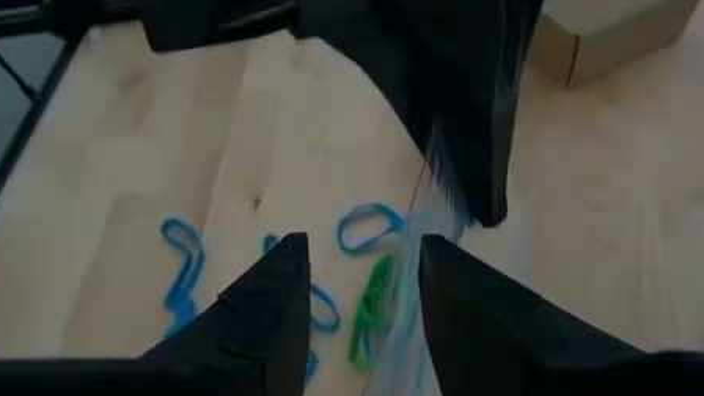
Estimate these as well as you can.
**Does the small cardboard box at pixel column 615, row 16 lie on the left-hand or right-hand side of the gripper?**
Right

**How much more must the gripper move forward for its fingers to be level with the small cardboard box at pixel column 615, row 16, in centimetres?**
26.5cm

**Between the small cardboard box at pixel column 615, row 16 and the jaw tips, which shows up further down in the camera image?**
The jaw tips

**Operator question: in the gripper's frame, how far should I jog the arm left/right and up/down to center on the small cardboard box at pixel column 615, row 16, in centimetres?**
19.6cm right and 3.3cm up

